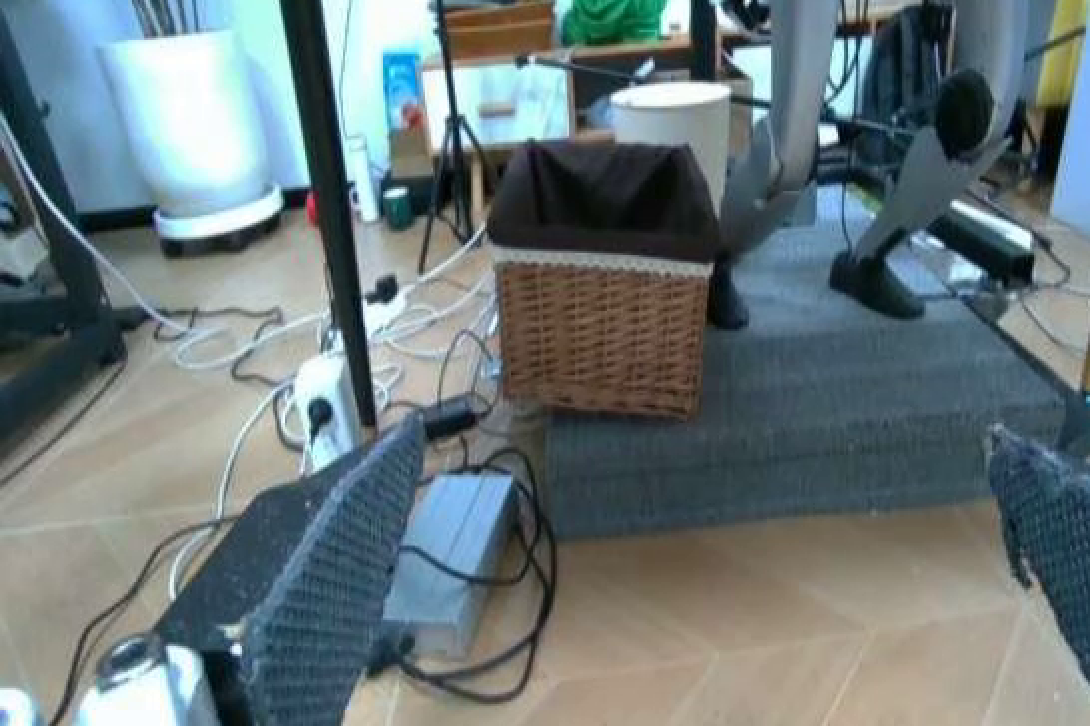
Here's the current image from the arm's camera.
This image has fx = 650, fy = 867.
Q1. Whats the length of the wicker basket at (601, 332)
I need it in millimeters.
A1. 290 millimeters.

